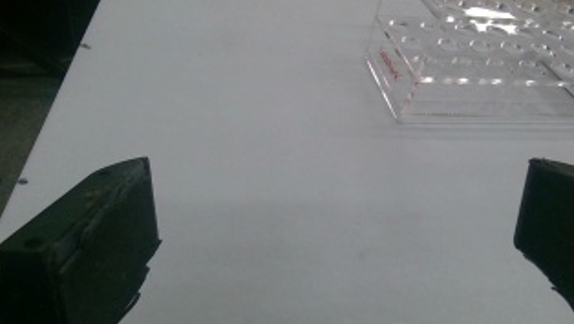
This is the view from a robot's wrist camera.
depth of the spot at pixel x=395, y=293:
16.3 centimetres
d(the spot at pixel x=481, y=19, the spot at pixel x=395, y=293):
15.0 centimetres
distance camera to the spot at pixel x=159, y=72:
26.1 centimetres
